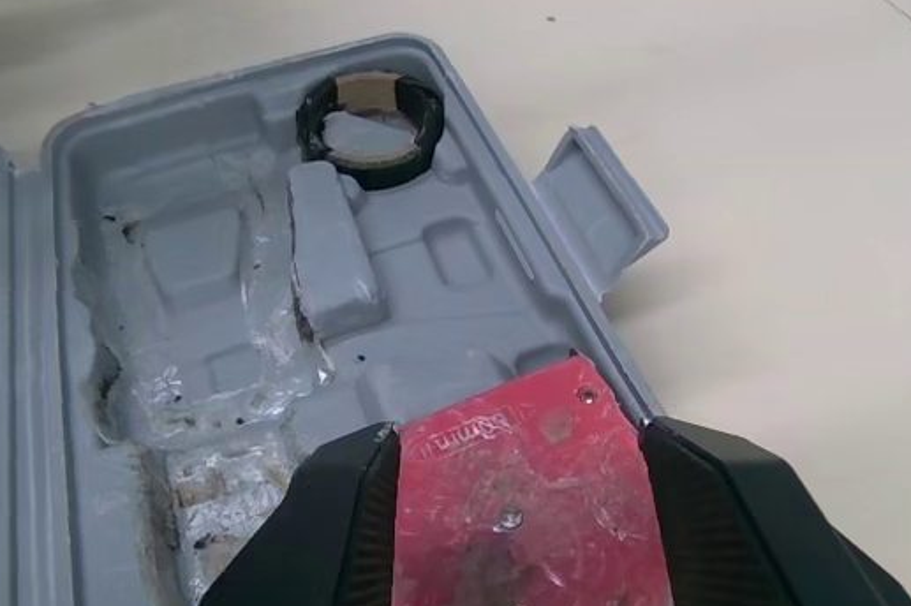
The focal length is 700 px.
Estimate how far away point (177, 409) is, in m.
0.162
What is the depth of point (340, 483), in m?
0.082
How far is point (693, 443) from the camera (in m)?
0.093
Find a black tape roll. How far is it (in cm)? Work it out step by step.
Pixel: (377, 92)
Edge pixels: (296, 130), (443, 130)
Span in the image = 443 − 296 = 147 px
True span ≈ 4.3 cm
Distance from the camera = focal length × true span / span in the image = 700 × 4.3 / 147 = 20.5 cm
